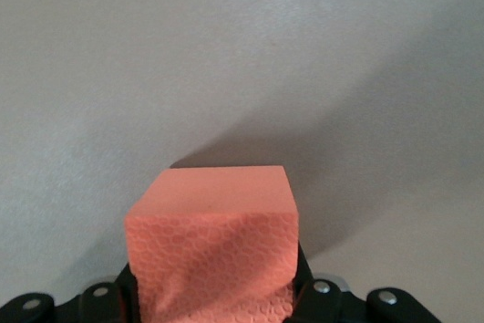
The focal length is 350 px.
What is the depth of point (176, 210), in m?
0.124
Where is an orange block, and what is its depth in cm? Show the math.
Pixel: (212, 232)
Opposite edges: (128, 253), (296, 253)
Size in pixels = 296 − 128 = 168 px
True size ≈ 5.8 cm
Depth = focal length × true size ÷ size in pixels = 350 × 5.8 ÷ 168 = 12.1 cm
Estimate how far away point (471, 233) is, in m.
0.181
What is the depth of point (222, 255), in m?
0.120
